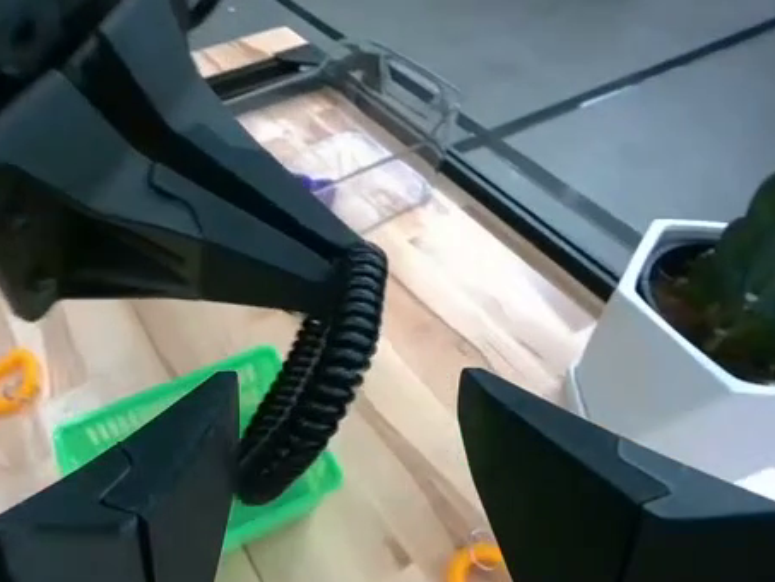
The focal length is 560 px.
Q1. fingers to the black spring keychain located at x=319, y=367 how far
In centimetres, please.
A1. 1.3 cm

